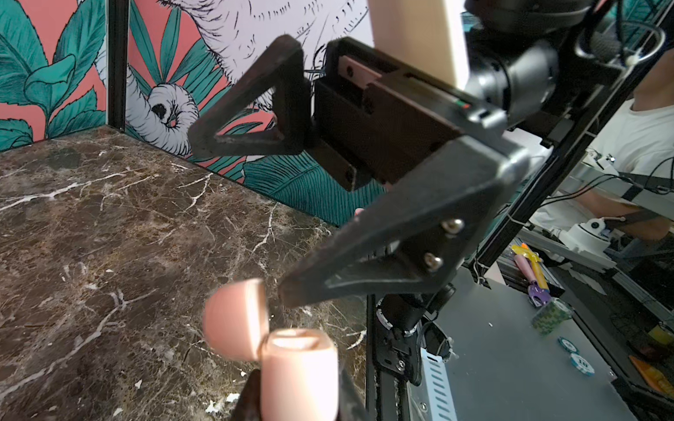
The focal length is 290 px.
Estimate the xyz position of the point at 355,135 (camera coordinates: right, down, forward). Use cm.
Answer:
(0.9, -3.9, 16.7)

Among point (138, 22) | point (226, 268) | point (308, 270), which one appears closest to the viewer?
point (308, 270)

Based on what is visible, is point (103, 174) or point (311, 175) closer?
point (103, 174)

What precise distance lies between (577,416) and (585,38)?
581mm

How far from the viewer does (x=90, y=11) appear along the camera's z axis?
0.57 m

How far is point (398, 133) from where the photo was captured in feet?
0.43

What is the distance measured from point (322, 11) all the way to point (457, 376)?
26.51 inches

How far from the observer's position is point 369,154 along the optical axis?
0.541 feet

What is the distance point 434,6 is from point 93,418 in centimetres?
38.5

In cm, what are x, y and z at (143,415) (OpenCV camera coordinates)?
(-19.2, 18.9, 26.1)

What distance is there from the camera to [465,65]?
129 mm

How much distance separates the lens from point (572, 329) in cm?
77.0

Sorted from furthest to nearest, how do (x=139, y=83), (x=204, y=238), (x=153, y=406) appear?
(x=139, y=83), (x=204, y=238), (x=153, y=406)

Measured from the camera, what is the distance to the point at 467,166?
3.98 inches

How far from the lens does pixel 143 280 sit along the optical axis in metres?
0.37

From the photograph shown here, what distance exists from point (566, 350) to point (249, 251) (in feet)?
2.25

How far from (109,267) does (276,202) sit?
0.37 m

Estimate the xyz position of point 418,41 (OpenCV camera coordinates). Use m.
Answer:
(0.033, -0.066, 0.130)

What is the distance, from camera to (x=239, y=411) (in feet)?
0.23

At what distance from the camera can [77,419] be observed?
235mm

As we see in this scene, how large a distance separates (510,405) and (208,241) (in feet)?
1.77

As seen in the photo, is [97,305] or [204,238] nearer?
[97,305]
